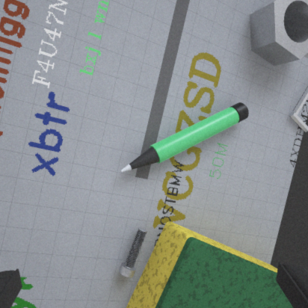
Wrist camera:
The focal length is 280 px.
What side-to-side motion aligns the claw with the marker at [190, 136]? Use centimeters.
2.7 cm to the right
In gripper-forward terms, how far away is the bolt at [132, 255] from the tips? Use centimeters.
approximately 5.2 cm
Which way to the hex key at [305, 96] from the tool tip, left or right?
right
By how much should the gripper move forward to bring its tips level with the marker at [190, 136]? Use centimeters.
approximately 7.4 cm
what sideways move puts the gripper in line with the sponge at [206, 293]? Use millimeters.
33 mm to the right
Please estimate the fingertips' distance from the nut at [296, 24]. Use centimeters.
approximately 18.5 cm
